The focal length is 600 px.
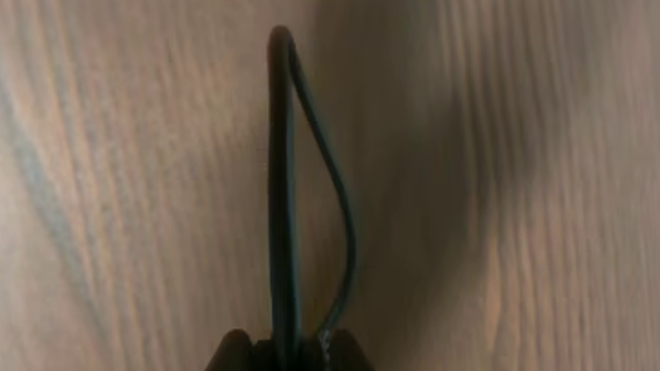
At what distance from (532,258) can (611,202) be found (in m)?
0.06

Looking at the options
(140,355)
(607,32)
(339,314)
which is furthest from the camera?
(607,32)

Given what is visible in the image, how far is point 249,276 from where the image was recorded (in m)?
0.27

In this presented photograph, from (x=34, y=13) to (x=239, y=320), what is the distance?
0.499 ft

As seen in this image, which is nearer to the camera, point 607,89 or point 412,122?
point 412,122

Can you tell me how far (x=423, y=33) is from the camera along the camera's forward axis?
0.942 ft

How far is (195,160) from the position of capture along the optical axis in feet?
0.81

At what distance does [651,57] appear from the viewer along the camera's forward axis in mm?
354

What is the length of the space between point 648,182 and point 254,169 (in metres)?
0.24

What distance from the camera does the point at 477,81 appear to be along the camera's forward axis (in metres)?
0.30

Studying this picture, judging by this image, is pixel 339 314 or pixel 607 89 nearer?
pixel 339 314

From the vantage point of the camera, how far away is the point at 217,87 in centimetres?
24.8

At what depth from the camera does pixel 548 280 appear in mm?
340

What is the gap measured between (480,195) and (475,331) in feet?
0.24

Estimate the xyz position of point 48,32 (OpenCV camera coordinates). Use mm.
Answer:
(-107, -58, 217)

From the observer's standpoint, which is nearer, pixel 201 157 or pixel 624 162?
pixel 201 157

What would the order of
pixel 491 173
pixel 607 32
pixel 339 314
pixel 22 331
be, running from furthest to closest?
pixel 607 32, pixel 491 173, pixel 339 314, pixel 22 331

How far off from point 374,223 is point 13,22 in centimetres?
17.7

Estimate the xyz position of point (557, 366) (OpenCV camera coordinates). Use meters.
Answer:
(0.128, 0.102, 0.351)

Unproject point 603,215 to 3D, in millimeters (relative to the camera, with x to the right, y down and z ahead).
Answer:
(156, 17, 352)

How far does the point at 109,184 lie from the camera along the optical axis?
0.23 metres

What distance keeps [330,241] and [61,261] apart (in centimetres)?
11.7

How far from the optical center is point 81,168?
22.9 cm
